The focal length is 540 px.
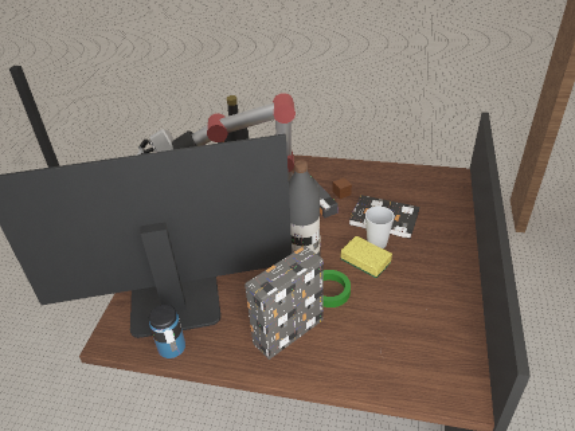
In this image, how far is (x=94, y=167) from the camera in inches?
41.39

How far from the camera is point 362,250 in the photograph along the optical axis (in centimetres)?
142.9

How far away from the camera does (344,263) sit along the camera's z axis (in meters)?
1.443

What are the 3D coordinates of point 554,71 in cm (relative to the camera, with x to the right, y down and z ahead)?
(100.0, -54.0, 204.3)

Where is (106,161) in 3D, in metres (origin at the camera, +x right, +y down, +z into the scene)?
(-0.355, -0.105, 1.049)

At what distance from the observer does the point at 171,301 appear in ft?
4.274

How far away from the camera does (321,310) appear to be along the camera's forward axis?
127.8 cm

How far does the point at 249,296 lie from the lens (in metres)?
1.139

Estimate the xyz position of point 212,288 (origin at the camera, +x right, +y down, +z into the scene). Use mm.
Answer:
(-191, 186, 1383)

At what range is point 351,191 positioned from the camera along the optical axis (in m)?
1.647

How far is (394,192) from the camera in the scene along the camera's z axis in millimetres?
1657

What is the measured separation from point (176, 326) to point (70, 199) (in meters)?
0.356

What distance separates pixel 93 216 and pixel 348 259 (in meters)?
0.655

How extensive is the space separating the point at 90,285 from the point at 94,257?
0.092m

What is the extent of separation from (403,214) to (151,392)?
107.4 cm

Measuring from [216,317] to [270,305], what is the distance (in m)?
0.242

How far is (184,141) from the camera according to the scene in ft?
4.722

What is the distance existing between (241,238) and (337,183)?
0.491m
